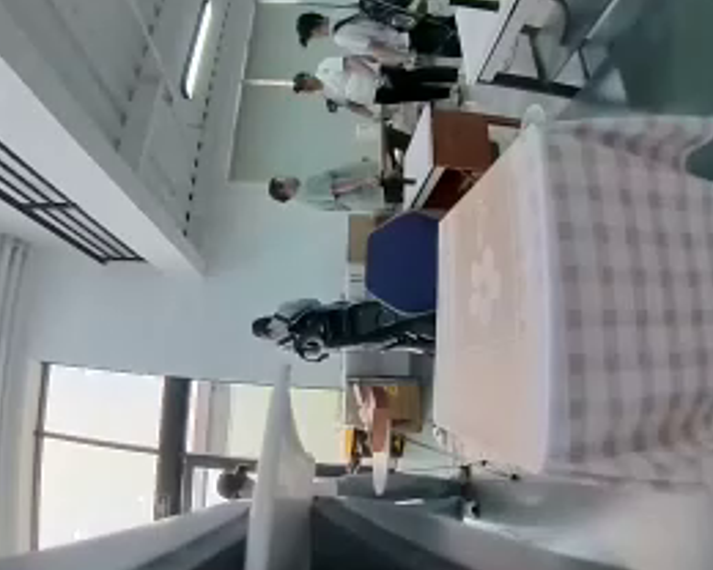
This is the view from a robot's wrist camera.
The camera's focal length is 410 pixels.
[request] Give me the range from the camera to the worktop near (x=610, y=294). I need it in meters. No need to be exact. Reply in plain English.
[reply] 0.7 m from the camera.
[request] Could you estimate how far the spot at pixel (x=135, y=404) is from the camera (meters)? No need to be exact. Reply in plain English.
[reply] 4.2 m, roughly.
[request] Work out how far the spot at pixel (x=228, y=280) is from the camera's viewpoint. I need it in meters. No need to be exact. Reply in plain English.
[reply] The depth is 4.5 m.
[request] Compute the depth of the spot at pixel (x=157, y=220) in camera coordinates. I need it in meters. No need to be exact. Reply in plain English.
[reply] The depth is 3.0 m.
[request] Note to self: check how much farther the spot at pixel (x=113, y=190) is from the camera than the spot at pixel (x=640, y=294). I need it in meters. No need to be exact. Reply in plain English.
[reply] Close to 1.7 m.
